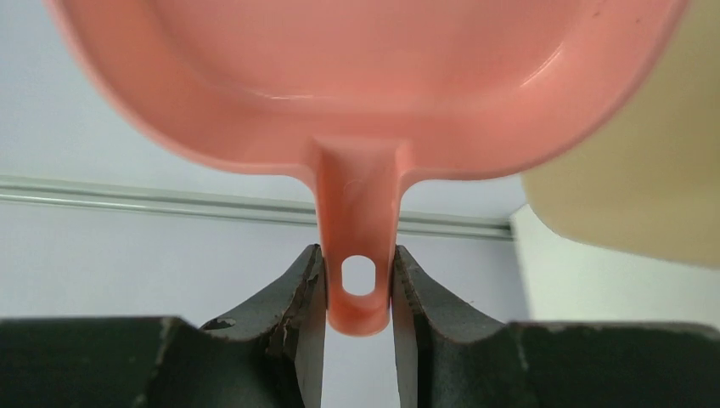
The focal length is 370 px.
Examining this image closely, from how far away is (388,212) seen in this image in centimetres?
11.9

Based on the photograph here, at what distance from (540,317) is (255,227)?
0.472 meters

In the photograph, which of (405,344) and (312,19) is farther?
(312,19)

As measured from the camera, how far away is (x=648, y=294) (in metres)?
0.395

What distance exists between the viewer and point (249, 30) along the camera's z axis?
11.0cm

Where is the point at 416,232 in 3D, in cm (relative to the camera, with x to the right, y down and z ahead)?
(9.1, 4.4, 65.9)

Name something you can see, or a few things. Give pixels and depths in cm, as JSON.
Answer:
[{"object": "pink dustpan", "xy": [365, 102], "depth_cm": 12.2}]

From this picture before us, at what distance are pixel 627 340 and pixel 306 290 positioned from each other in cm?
7.3

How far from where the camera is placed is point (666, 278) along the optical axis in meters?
0.379

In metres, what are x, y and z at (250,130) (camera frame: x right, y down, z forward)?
(-0.035, -0.024, 0.114)

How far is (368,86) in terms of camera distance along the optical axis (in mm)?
120

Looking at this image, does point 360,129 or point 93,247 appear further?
point 93,247

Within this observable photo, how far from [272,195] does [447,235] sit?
0.315 meters

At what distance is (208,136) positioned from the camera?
10.9cm

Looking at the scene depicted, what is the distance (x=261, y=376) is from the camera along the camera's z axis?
53 mm

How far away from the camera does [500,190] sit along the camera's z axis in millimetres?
622

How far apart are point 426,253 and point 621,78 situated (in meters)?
0.568

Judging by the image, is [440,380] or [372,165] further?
[372,165]
